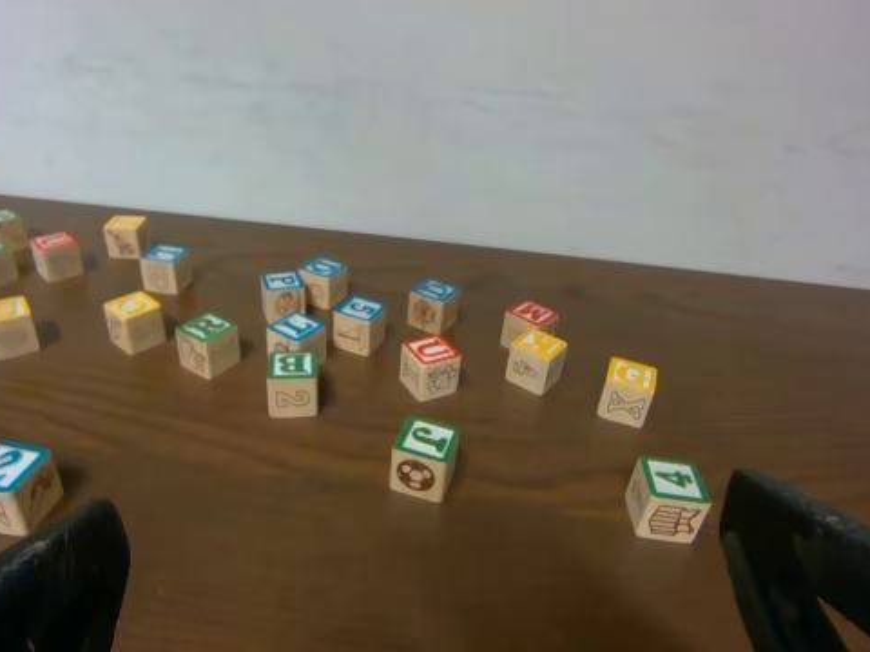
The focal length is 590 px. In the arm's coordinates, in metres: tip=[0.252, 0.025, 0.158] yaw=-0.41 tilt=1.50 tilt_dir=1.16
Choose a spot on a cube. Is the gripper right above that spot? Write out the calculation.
Cube: at (425, 446)
Where the gripper would land: below the image
Offset right in the image ≈ 0.019 m
Offset up in the image ≈ 0.177 m
Image right, in the arm's axes = (cos(yaw), sin(yaw)) = (cos(-0.41), sin(-0.41)) = (0.917, -0.399)
Image up, in the arm's axes = (-sin(yaw), cos(yaw)) = (0.399, 0.917)
Move = offset right × image right + offset up × image up = 0.019 × (0.917, -0.399) + 0.177 × (0.399, 0.917) = (0.088, 0.155) m
New position = tip + move = (0.252, 0.025) + (0.088, 0.155) = (0.340, 0.180) m
Length of the move = √(0.088² + 0.155²) = 0.178 m
Lined up (within 0.02 m)? 0.178 ≥ 0.02, so no
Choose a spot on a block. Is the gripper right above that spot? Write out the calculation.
Block: at (667, 495)
Where the gripper would land: below the image
Offset right in the image ≈ 0.140 m
Offset up in the image ≈ 0.151 m
Image right, in the arm's axes = (cos(yaw), sin(yaw)) = (cos(-0.41), sin(-0.41)) = (0.917, -0.399)
Image up, in the arm's axes = (-sin(yaw), cos(yaw)) = (0.399, 0.917)
Move = offset right × image right + offset up × image up = 0.140 × (0.917, -0.399) + 0.151 × (0.399, 0.917) = (0.189, 0.083) m
New position = tip + move = (0.252, 0.025) + (0.189, 0.083) = (0.441, 0.108) m
Length of the move = √(0.189² + 0.083²) = 0.206 m
Lined up (within 0.02 m)? 0.206 ≥ 0.02, so no
